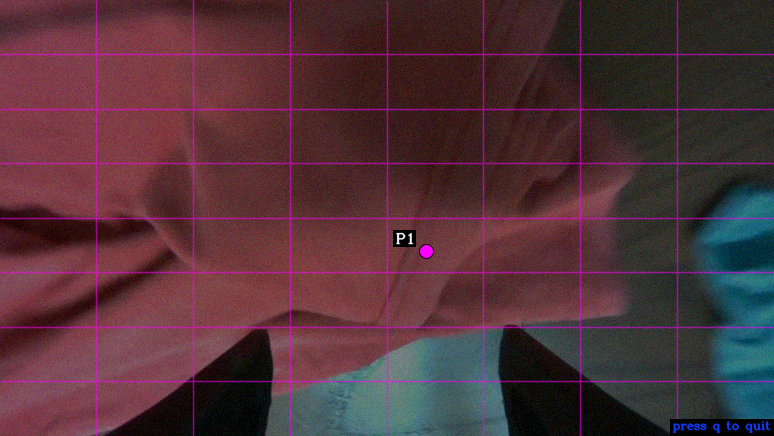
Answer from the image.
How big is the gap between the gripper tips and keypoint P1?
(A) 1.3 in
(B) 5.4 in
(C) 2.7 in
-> C
